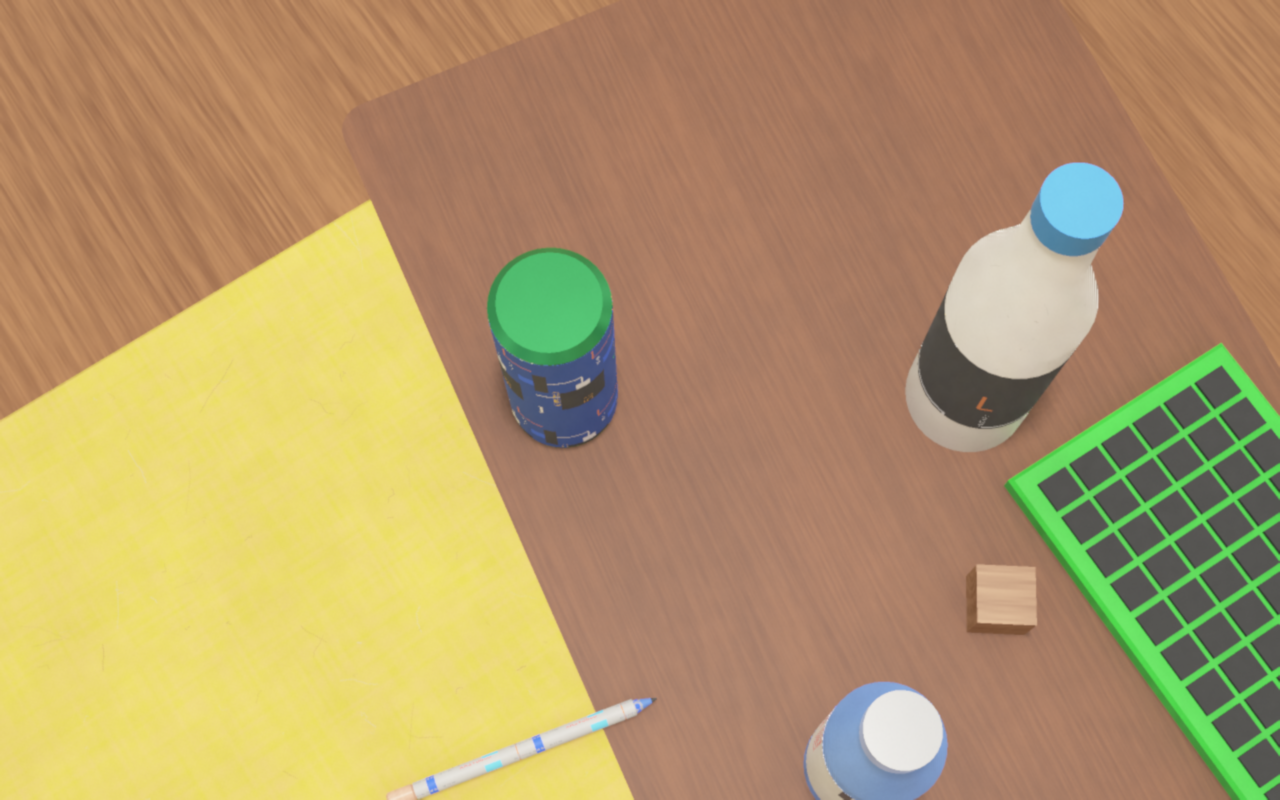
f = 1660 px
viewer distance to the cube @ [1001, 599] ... 77 centimeters
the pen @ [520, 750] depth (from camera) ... 76 centimeters
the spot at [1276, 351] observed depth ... 147 centimeters
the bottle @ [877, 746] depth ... 63 centimeters
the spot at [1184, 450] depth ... 80 centimeters
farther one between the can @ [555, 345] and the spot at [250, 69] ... the spot at [250, 69]
